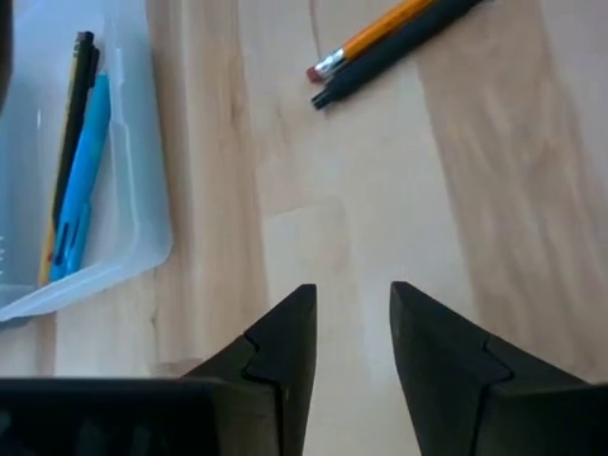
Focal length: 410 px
For the spot at 336,162 and the spot at 550,175, whose distance to the camera is larger?
A: the spot at 550,175 B: the spot at 336,162
B: the spot at 336,162
What distance separates the spot at 191,32 from the camera?
A: 469mm B: 135mm C: 72mm D: 251mm
D: 251mm
Is it more than 130mm from the camera to the spot at 43,169?
A: Yes B: No
A: Yes
Is the spot at 371,44 out past 100mm from the camera?
A: No B: Yes
B: Yes
I want to know how far the spot at 303,281 is from the camera.
A: 40mm B: 179mm C: 85mm
B: 179mm
From where this photo was taken, how far away is the spot at 223,117?
A: 223mm B: 133mm C: 376mm D: 634mm
A: 223mm
